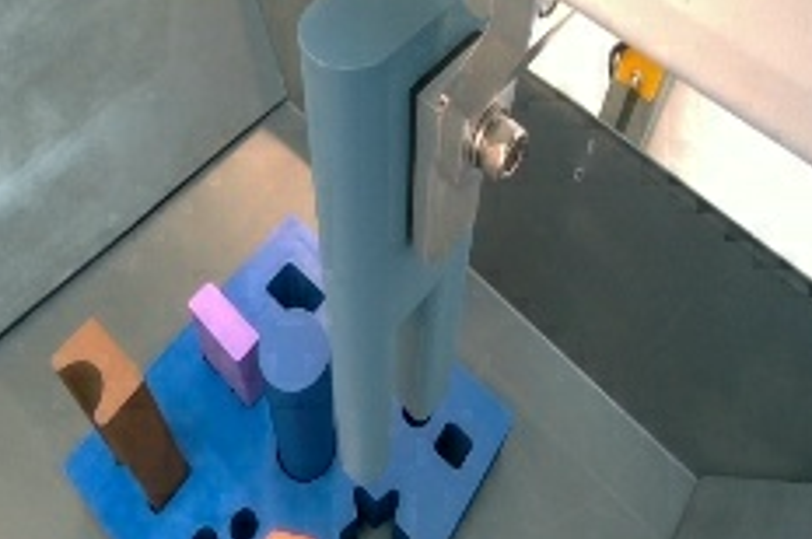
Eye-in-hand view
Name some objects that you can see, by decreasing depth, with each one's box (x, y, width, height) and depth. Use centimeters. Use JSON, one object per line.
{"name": "purple block", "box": [189, 284, 73, 122], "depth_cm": 36.4}
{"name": "blue cylinder", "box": [259, 308, 77, 175], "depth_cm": 30.4}
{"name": "brown block", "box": [52, 318, 137, 193], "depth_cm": 29.0}

